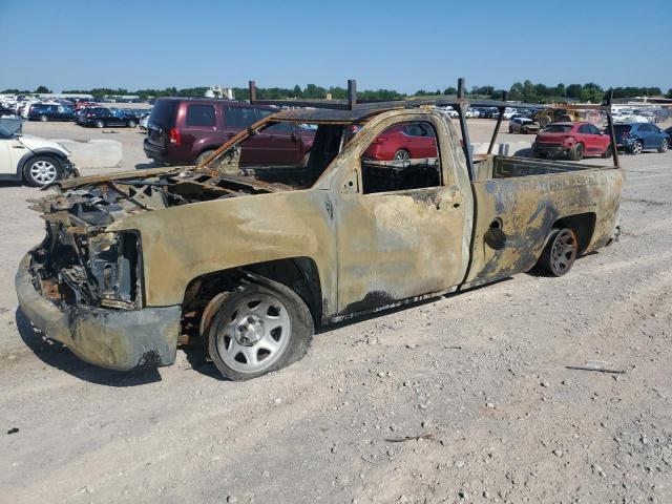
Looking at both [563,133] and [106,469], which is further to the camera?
[563,133]

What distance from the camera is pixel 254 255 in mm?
3445

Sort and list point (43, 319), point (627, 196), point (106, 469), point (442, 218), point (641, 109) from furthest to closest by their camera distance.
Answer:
point (641, 109) > point (627, 196) > point (442, 218) > point (43, 319) > point (106, 469)

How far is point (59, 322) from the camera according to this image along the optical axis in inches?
132

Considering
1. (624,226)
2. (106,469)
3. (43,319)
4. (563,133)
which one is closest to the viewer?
(106,469)

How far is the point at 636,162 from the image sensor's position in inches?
763

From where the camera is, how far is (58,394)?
3490mm

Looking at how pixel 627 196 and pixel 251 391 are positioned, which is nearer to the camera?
pixel 251 391

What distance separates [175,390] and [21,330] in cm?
172

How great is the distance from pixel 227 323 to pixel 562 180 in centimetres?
372

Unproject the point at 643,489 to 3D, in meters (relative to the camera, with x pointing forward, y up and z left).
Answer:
(2.71, -1.21, -1.56)

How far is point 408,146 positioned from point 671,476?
804cm

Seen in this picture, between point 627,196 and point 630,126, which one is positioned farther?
point 630,126

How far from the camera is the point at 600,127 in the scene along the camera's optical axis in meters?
22.2

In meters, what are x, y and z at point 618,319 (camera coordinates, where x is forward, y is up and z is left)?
(4.80, -0.61, -2.55)

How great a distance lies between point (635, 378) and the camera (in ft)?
12.5

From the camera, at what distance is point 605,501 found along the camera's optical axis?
263cm

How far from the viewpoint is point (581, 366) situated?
3.95 meters

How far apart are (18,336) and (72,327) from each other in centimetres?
140

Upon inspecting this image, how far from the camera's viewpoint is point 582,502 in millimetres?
2617

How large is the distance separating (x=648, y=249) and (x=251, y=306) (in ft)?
19.3

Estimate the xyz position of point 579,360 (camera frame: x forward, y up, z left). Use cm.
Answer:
(404, -82, -184)

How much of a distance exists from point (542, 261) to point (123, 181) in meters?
4.37
